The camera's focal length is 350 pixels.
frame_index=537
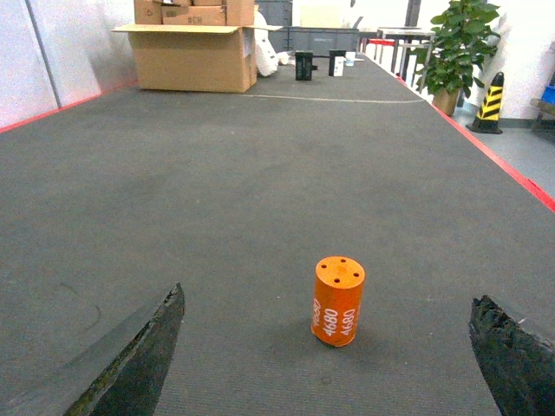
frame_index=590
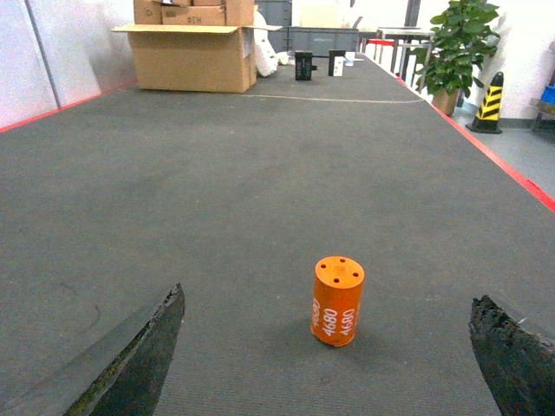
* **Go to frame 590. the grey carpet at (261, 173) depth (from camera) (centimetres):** 71.4
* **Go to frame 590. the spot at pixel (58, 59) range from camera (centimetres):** 118.4
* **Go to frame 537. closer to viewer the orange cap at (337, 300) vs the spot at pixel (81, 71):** orange cap at (337, 300)
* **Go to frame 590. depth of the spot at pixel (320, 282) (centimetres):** 30.8
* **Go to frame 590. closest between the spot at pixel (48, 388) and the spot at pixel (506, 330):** spot at pixel (48, 388)
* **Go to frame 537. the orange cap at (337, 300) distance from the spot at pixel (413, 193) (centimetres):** 41.6
